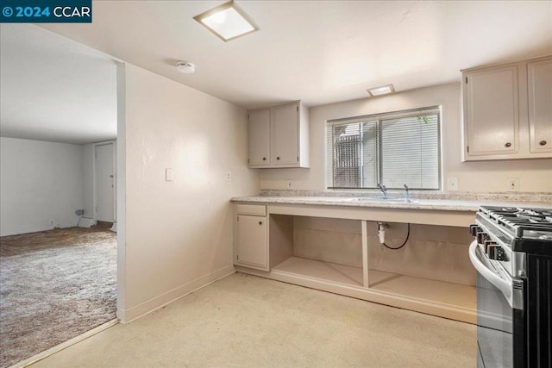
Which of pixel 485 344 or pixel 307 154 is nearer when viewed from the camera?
pixel 485 344

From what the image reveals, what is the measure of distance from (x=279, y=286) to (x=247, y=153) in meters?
1.75

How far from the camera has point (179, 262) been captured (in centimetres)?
243

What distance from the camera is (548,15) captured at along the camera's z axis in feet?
4.79

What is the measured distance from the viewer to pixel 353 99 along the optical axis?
2.99 meters

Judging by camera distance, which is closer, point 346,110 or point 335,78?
point 335,78

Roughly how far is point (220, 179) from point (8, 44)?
1.96 metres

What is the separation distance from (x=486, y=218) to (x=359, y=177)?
1.99 m

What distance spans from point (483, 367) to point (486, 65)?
2.24 m

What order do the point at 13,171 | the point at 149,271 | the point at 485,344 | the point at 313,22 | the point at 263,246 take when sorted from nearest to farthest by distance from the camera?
1. the point at 485,344
2. the point at 313,22
3. the point at 149,271
4. the point at 263,246
5. the point at 13,171

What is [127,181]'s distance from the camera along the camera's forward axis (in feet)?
6.55

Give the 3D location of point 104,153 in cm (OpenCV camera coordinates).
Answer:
(-425, -75, 617)

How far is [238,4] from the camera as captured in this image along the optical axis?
4.50 feet

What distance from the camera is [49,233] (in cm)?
555

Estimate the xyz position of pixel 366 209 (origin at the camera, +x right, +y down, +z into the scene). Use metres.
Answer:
(0.83, 0.24, 2.28)

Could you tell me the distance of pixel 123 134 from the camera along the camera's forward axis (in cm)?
200

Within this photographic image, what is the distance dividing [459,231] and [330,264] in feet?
4.50

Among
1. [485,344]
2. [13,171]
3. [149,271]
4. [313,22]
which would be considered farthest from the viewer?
[13,171]

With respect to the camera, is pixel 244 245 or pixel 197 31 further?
pixel 244 245

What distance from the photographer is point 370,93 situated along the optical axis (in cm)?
276

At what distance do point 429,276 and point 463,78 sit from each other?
74.8 inches

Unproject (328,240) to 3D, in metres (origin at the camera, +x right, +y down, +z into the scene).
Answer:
(0.65, 0.71, 3.11)

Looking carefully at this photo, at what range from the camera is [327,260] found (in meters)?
3.12
